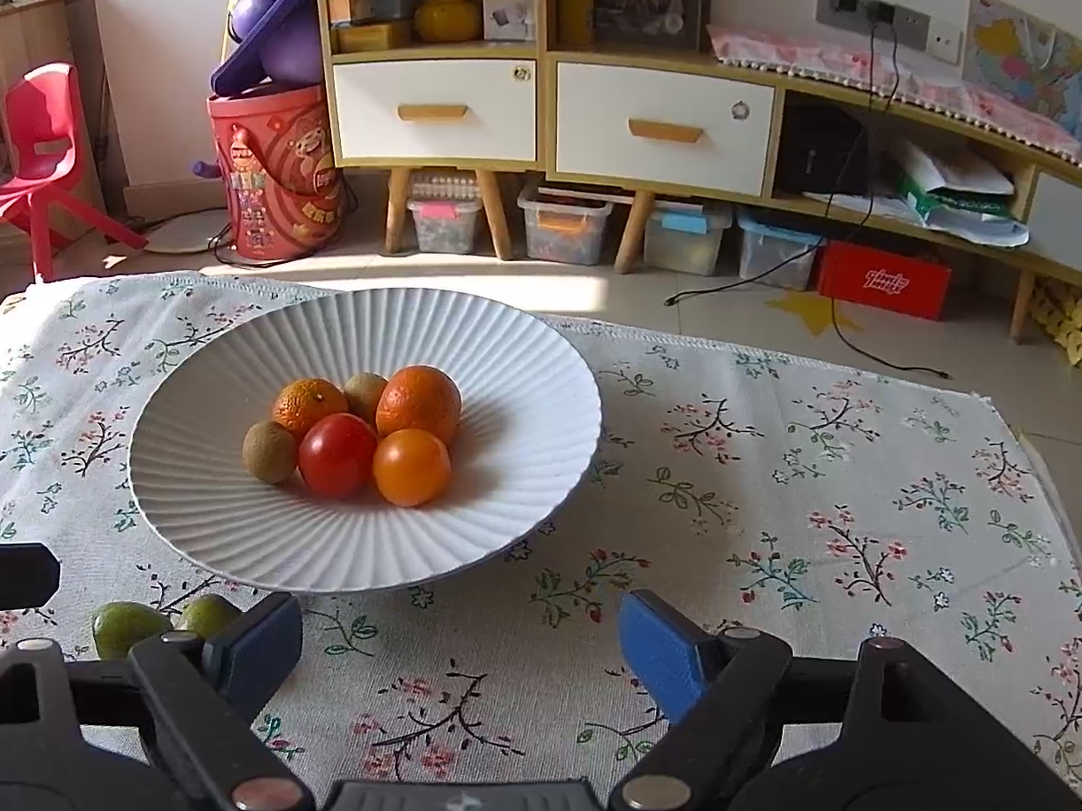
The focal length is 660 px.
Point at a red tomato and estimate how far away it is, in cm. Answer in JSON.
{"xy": [338, 456], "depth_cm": 27.0}
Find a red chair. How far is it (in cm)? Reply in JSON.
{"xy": [32, 158], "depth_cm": 120.7}
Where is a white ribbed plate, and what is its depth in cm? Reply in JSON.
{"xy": [537, 397], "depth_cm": 29.8}
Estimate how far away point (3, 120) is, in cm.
115.7
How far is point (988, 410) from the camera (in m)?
0.341
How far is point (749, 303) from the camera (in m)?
1.078
